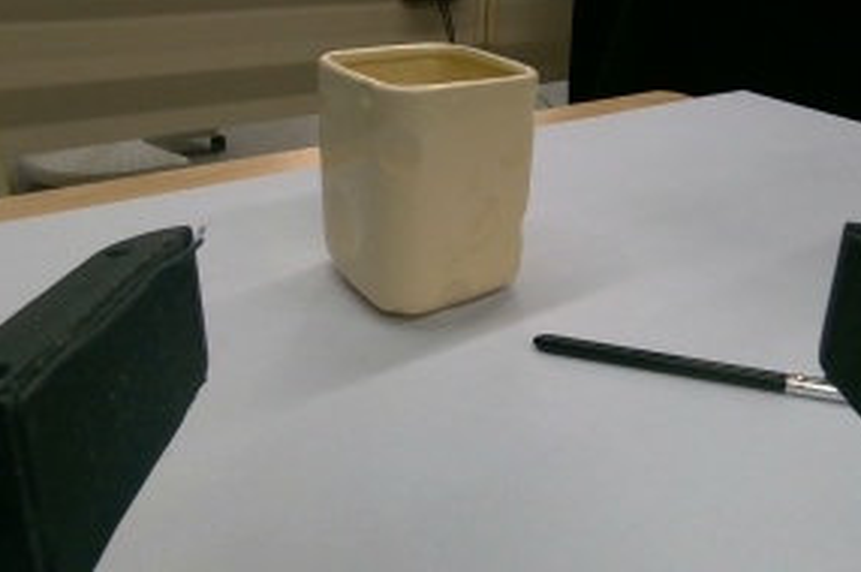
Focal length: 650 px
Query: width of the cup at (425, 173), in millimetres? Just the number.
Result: 94
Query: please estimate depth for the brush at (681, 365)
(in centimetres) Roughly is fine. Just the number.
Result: 27
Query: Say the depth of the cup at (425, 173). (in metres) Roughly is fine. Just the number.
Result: 0.27
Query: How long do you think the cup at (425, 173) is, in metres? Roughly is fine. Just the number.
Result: 0.14
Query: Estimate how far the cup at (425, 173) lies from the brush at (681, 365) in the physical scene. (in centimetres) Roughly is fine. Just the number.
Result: 13
